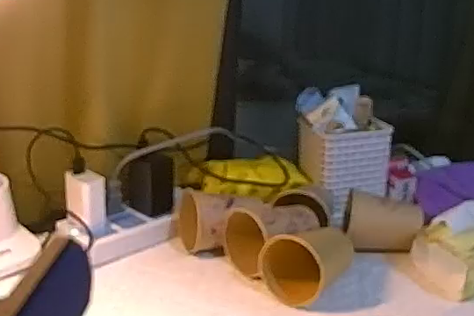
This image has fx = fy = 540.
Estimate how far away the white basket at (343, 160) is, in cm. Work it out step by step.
Real size ≈ 11.0 cm
Opposite edges: (303, 171), (387, 173)
Size in pixels = √((387 − 303)² + (173 − 171)²) = 84 px
Depth = focal length × real size / size in pixels = 540 × 11.0 / 84 = 70.7 cm
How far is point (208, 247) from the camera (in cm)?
57.2
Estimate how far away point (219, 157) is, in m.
0.732
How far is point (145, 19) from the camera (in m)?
0.584
